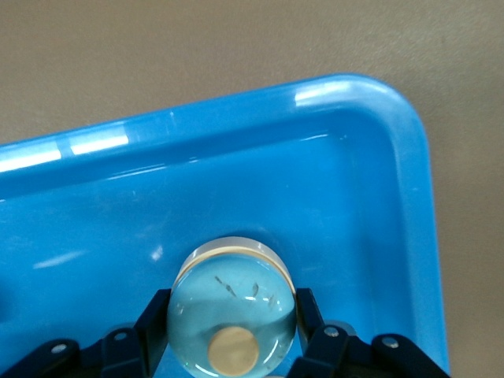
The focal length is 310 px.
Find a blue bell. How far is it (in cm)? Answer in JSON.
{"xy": [231, 305], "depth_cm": 12.0}
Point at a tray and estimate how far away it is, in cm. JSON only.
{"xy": [370, 180], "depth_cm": 14.6}
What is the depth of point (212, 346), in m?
0.115
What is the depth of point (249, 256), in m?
0.134
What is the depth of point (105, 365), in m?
0.092
